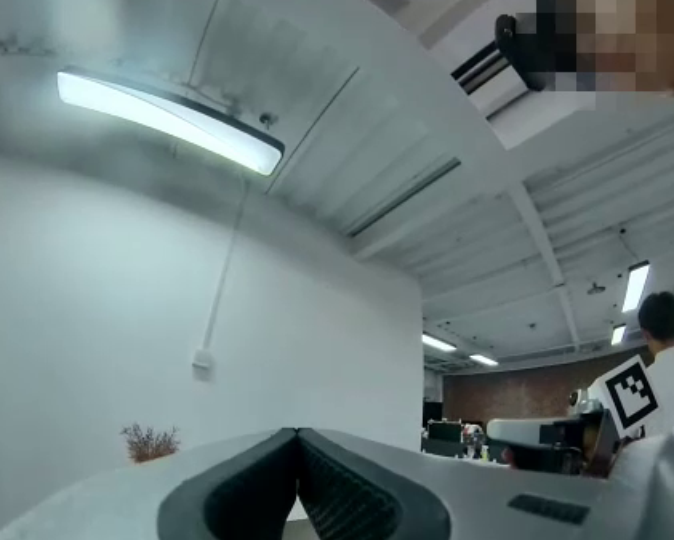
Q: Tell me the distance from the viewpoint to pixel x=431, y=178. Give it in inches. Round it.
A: about 64in
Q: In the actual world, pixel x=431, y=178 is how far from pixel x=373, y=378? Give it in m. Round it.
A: about 1.51m
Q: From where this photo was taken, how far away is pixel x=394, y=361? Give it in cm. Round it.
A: about 199cm
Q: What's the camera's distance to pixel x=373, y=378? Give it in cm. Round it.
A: about 176cm
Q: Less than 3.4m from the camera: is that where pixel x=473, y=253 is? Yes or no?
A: yes
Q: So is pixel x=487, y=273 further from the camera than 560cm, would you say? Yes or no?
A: no
